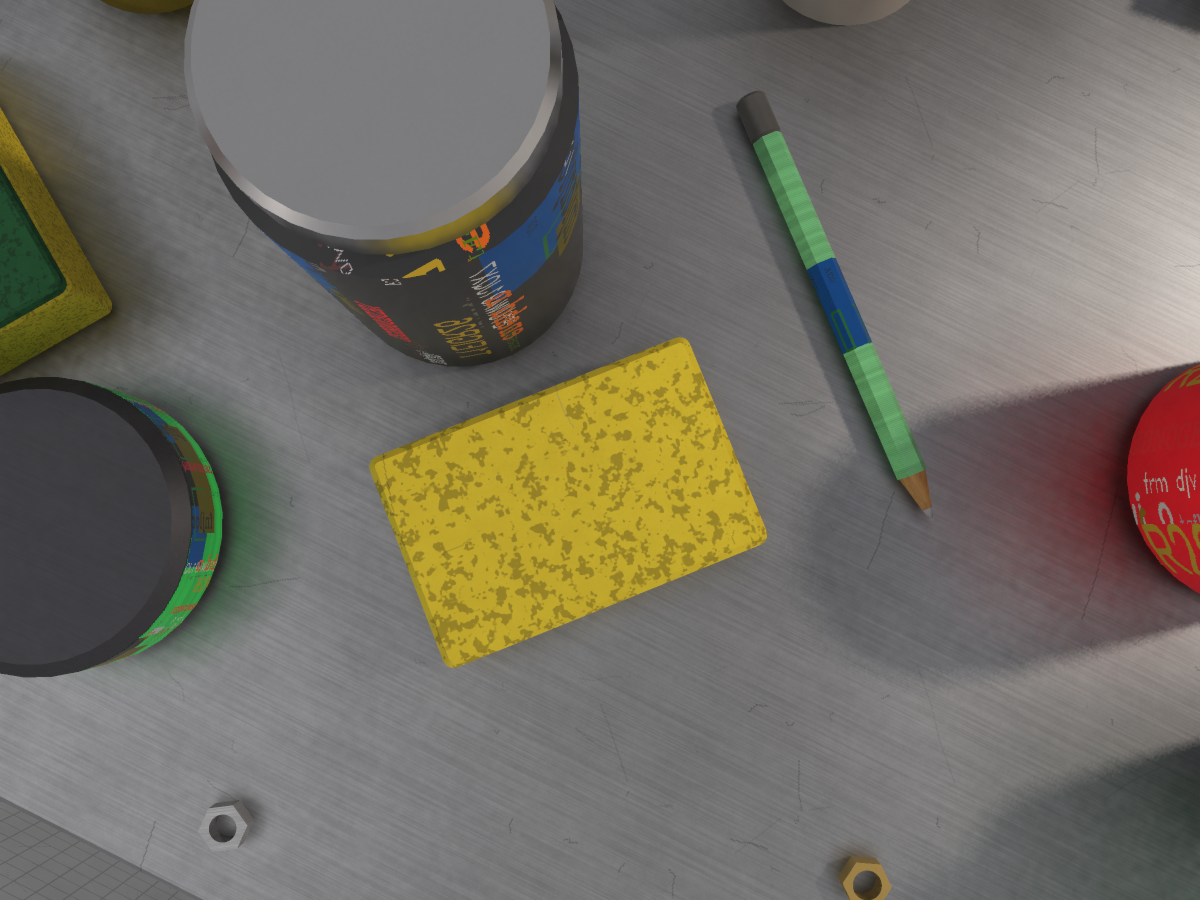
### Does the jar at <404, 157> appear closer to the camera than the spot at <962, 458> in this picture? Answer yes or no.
yes

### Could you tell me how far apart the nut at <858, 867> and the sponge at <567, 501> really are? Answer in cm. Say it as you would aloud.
fourteen centimetres

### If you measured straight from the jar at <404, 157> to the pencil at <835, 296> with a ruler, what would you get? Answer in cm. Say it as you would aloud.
seventeen centimetres

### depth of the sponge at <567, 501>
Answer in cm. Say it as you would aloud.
thirty-one centimetres

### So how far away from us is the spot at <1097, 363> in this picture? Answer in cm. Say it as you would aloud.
thirty-five centimetres

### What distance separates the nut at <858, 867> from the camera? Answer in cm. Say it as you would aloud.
thirty-three centimetres

